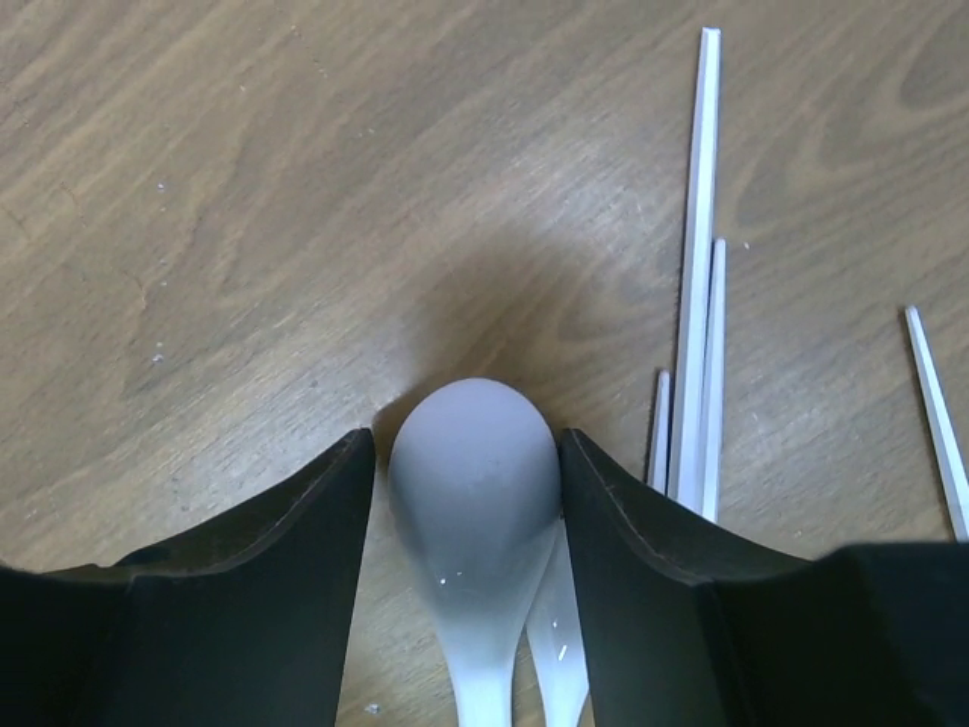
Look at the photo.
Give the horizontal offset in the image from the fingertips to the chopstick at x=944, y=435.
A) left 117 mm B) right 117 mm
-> B) right 117 mm
